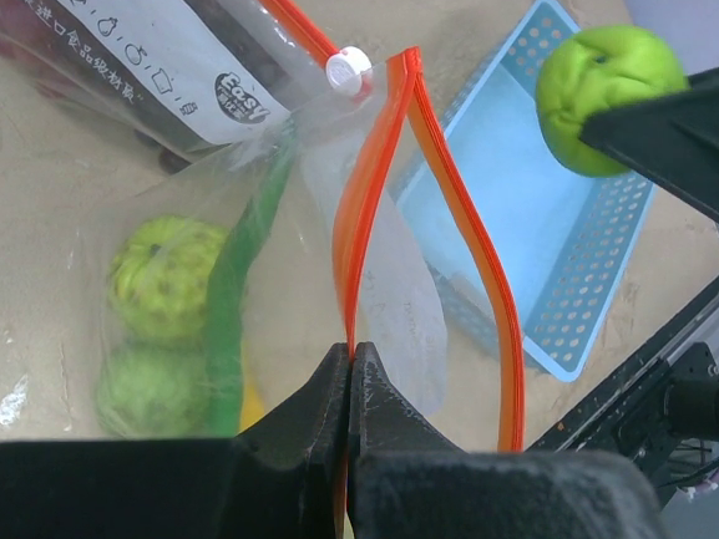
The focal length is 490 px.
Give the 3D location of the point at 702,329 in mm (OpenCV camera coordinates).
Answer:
(437, 76, 593)

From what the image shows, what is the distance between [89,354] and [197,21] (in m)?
0.226

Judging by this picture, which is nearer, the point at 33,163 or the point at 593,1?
the point at 33,163

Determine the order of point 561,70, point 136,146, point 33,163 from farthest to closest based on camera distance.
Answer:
point 136,146 > point 33,163 > point 561,70

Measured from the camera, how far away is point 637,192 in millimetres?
470

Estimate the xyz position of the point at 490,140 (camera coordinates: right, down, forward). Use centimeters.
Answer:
(13.3, -13.1, 48.6)

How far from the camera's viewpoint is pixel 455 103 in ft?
1.425

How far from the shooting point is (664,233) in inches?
23.37

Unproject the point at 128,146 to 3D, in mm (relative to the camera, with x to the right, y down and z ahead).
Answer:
(-163, -87, 347)

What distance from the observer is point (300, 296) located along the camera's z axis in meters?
0.373

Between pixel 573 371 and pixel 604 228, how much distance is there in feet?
0.569

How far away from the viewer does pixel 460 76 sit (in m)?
0.487

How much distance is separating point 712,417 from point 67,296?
0.587 m

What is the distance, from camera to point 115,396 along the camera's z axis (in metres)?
0.269

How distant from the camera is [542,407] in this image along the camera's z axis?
47.2 centimetres

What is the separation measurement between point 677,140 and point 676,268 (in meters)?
0.492

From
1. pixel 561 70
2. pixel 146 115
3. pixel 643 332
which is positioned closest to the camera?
pixel 561 70

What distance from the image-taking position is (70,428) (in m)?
0.310

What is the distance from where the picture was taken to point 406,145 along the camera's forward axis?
0.432 m

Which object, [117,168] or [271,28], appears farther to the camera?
[117,168]

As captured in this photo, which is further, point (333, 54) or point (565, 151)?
point (565, 151)

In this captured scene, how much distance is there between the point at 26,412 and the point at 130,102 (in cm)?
20.1

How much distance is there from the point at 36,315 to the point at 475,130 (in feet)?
1.308
